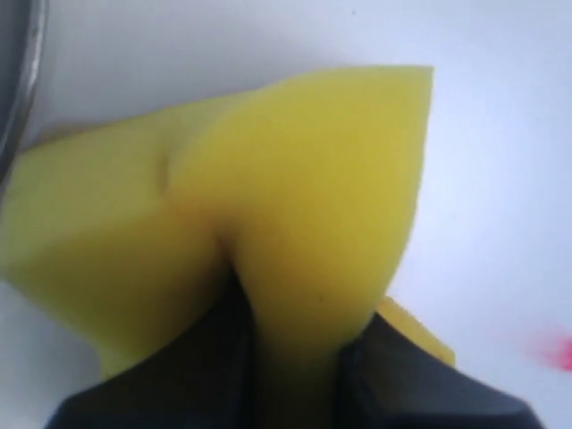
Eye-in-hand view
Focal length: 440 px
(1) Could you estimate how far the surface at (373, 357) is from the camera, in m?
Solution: Roughly 0.076 metres.
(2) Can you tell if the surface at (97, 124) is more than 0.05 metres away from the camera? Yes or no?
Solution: Yes.
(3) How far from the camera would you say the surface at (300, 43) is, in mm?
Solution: Roughly 139 millimetres.
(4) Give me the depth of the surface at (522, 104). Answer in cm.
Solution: Roughly 15.6 centimetres.
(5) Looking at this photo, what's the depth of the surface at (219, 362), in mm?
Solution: Roughly 72 millimetres.
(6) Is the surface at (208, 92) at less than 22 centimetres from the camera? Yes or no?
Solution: Yes.
